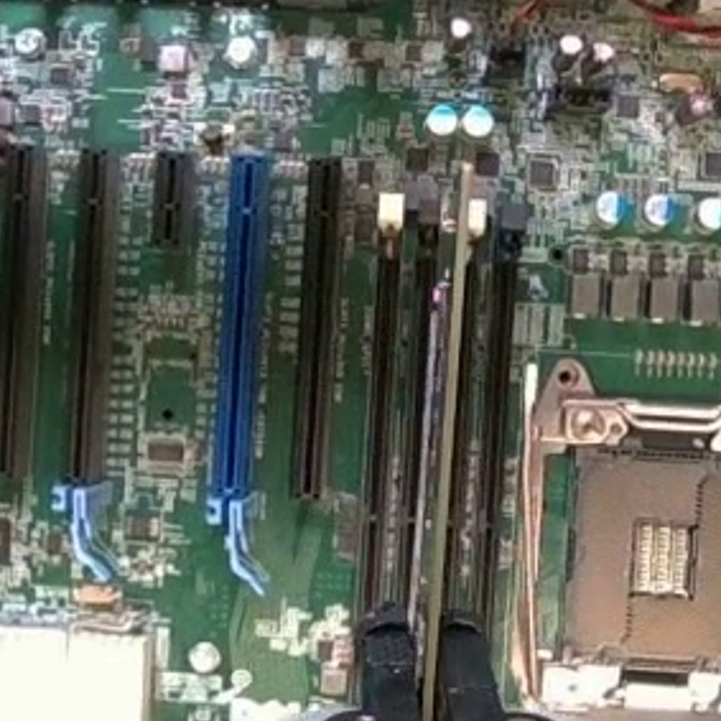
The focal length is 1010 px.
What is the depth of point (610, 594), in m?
0.265
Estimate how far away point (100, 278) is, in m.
0.264
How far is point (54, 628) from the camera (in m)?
0.272
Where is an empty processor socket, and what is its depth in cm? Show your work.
Position in the image: (648, 538)
Opposite edges: (656, 669), (669, 456)
Apparent size = √((669 − 656)² + (669 − 456)²) = 213 px
Actual size ≈ 5.7 cm
Distance from the camera = focal length × actual size / apparent size = 1010 × 5.7 / 213 = 27.0 cm
